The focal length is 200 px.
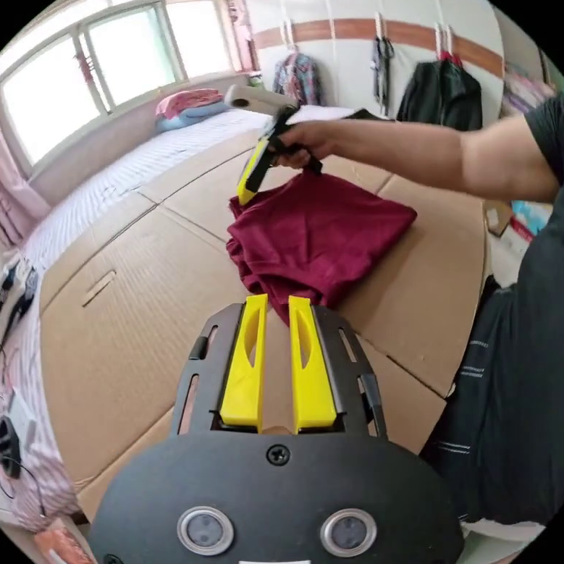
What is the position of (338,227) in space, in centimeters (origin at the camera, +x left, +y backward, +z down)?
(-10.4, -36.3, -10.0)

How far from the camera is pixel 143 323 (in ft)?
1.048

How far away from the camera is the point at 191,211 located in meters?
0.524

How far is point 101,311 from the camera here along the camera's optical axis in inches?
13.81

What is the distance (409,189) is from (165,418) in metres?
0.738

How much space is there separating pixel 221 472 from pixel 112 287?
0.530 m

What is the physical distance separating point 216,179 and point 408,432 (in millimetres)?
791

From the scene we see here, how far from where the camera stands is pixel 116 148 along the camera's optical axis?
62.57 inches

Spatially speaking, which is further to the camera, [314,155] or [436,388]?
[314,155]

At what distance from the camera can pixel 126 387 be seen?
0.806 ft

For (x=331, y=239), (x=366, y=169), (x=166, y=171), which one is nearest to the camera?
(x=331, y=239)

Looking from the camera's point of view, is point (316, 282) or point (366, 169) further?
point (366, 169)

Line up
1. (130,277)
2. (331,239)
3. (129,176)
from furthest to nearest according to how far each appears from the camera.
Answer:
(129,176) > (130,277) > (331,239)

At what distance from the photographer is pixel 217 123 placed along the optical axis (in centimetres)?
147.8

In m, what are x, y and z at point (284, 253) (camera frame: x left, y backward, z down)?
(-0.005, -0.337, -0.048)

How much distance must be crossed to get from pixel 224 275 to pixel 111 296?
0.971 ft

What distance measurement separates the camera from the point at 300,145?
1.218 feet

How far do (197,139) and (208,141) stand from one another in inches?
8.97

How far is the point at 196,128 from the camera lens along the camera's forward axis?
4.920ft

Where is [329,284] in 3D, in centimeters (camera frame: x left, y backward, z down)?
(-6.7, -28.9, 0.3)

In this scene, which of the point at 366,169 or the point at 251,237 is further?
the point at 366,169

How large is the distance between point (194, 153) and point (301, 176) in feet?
2.940

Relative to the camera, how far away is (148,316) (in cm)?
32.6
